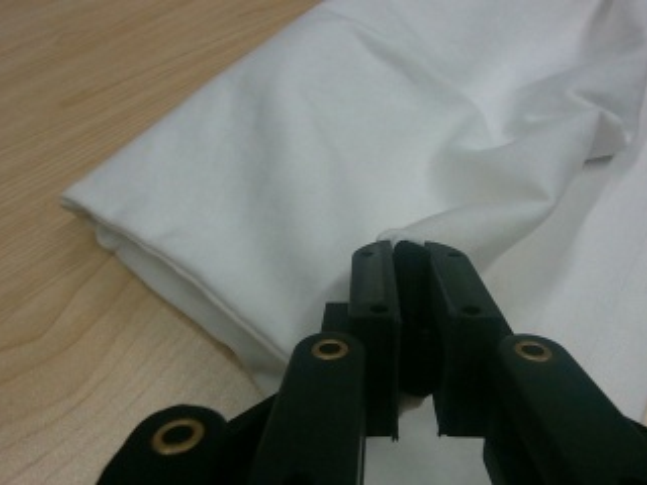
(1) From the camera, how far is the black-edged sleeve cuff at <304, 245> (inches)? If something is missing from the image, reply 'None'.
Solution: None
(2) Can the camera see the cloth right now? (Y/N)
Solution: Y.
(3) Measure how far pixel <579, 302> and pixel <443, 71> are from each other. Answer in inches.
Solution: 4.6
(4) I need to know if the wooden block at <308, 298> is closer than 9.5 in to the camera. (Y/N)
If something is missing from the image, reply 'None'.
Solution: None
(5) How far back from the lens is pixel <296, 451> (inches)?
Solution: 2.0
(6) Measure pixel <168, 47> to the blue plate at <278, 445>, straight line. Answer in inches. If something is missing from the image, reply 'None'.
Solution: None
